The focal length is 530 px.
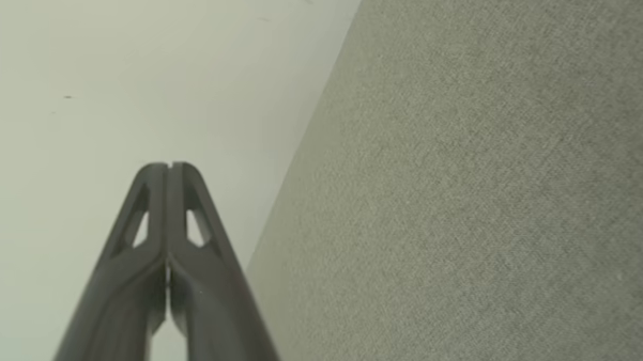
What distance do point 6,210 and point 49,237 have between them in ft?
0.23

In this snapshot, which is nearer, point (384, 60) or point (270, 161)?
point (384, 60)

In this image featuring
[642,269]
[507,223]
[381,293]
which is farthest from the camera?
[381,293]

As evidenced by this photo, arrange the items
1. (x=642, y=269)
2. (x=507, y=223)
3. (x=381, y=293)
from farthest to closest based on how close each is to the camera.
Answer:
(x=381, y=293)
(x=507, y=223)
(x=642, y=269)

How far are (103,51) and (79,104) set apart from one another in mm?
73

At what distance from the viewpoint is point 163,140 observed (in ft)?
2.04

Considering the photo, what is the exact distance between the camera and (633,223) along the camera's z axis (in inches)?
7.42

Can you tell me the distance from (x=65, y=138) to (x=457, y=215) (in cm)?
50.3

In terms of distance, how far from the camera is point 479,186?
258 millimetres

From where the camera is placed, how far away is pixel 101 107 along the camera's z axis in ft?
1.92

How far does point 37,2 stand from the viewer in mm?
512

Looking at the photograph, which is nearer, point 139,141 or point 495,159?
point 495,159

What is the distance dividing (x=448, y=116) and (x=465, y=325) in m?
0.10

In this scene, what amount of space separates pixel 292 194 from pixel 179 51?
8.19 inches

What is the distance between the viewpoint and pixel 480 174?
0.848ft

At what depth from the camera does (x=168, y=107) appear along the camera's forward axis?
602mm

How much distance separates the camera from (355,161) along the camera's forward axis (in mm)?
393

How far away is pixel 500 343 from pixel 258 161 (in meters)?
0.47

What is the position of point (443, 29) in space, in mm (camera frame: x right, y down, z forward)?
(65, -85, 316)

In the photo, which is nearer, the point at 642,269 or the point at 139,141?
the point at 642,269

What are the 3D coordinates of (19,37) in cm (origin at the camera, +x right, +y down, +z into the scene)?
(-33.4, -16.2, 52.5)

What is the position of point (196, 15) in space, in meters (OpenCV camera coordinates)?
(-0.134, -0.180, 0.553)

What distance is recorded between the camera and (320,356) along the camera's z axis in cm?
37.6
